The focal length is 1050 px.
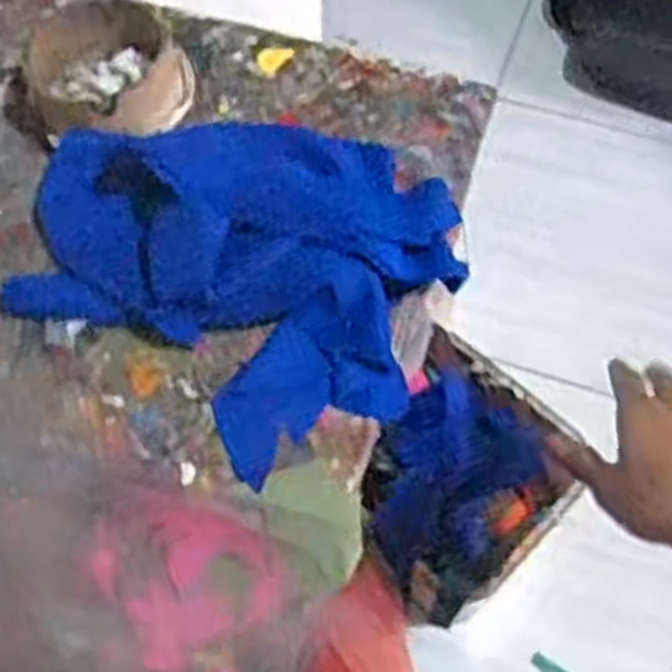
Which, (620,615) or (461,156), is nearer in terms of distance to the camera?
(461,156)

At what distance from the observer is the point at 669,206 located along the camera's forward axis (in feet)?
4.220

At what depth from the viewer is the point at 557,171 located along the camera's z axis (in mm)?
1323

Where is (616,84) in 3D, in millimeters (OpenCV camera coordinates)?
(409, -366, 1489)

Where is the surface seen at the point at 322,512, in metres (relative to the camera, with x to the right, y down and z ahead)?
(-0.006, 0.083, 0.503)

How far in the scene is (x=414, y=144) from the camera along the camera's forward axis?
60.9cm

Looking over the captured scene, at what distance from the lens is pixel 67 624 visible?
49.0 centimetres

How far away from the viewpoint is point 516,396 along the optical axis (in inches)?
37.45

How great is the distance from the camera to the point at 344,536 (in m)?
0.498

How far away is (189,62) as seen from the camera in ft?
2.069

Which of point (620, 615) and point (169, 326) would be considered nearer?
point (169, 326)

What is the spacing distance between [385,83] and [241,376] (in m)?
0.211

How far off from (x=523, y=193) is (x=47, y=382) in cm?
89.2

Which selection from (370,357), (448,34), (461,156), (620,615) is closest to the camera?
(370,357)

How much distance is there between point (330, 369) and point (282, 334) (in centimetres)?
3.3

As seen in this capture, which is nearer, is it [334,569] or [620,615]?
[334,569]

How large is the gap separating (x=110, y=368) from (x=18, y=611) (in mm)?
124

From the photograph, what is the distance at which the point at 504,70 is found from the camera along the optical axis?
1.434 meters

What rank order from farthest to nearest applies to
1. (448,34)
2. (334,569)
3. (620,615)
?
(448,34) > (620,615) > (334,569)

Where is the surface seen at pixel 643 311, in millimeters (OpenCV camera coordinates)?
(378, -29, 1272)

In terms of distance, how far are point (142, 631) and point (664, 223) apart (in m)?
0.983

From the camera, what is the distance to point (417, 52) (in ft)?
5.056

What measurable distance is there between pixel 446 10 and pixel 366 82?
3.259ft
